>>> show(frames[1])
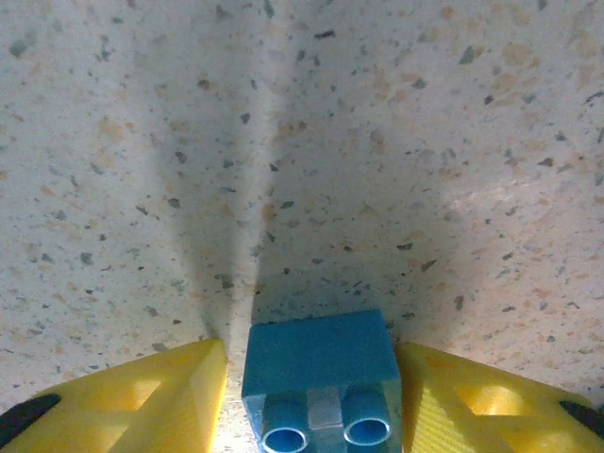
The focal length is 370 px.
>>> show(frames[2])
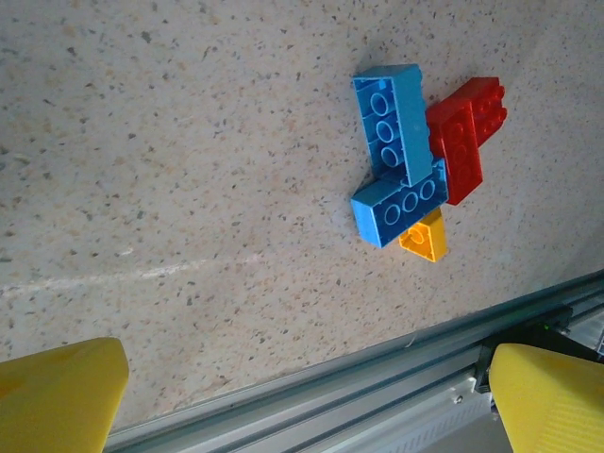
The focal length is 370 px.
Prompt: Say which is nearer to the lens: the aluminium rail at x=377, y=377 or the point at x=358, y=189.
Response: The point at x=358, y=189.

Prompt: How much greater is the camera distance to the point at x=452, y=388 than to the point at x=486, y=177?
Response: 8.5 centimeters.

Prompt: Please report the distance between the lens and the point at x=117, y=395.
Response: 9.1 centimeters.

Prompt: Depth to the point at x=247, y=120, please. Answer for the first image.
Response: 6.4 centimeters.

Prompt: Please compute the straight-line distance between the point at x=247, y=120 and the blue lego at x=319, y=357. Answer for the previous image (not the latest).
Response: 4.9 centimeters.

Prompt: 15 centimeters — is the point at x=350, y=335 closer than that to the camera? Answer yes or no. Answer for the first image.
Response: Yes.

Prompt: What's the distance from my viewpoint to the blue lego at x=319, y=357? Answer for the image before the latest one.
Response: 7.6 centimeters.

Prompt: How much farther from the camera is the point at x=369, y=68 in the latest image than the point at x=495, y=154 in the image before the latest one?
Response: 14.1 centimeters.

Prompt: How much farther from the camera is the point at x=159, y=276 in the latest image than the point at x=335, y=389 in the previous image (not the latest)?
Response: 10.9 centimeters.

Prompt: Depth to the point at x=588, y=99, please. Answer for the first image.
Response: 6.4 centimeters.

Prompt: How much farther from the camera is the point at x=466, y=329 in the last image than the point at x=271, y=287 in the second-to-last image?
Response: 29.6 centimeters.

